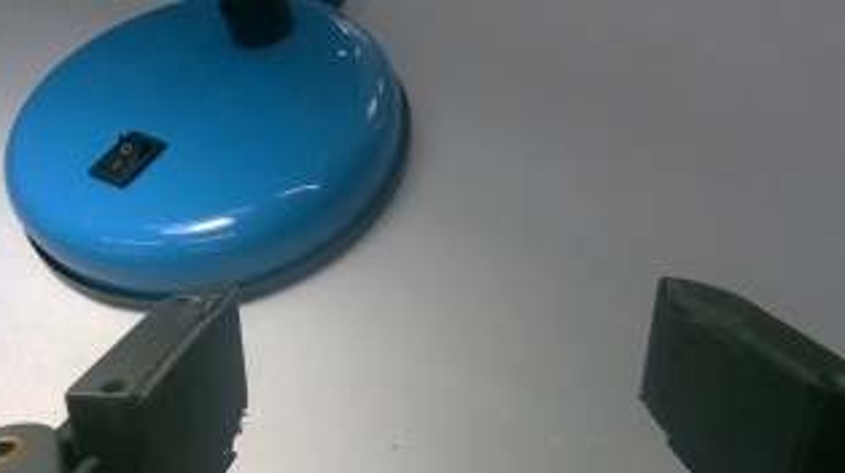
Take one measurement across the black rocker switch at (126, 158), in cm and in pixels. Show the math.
Physical span ≈ 2.0 cm
Endpoints: (105, 180), (149, 137)
Span in the image = sqrt((149 - 105)^2 + (180 - 137)^2) = 62 px
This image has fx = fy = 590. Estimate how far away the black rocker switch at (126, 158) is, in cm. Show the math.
Depth = focal length * physical span / span in the image = 590 * 2.0 / 62 = 19.0 cm
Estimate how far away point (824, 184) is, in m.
0.188
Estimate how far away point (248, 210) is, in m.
0.171
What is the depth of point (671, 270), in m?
0.174
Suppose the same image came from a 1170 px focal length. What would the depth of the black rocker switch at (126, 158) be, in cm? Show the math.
Depth = focal length * physical span / span in the image = 1170 * 2.0 / 62 = 37.7 cm
